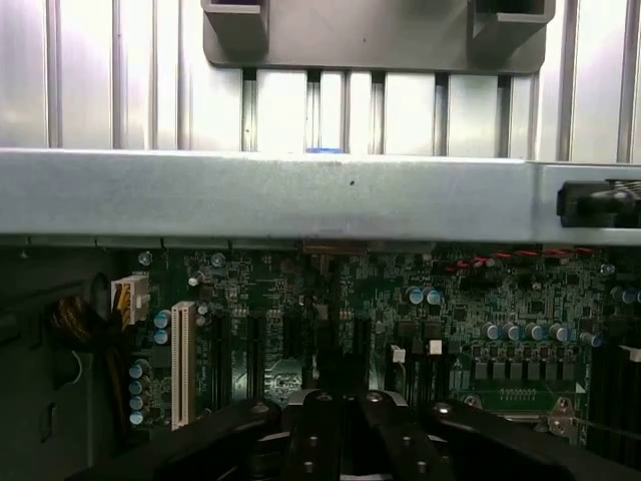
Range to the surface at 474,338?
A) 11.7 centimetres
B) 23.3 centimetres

B

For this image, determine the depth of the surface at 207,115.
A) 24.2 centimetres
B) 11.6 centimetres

A

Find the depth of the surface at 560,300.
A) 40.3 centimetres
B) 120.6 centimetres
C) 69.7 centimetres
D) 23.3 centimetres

D

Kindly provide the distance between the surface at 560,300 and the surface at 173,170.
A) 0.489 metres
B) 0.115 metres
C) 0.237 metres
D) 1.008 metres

C

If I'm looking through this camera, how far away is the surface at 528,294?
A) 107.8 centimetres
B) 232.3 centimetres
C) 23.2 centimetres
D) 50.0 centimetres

C

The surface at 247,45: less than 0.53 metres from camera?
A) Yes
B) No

A

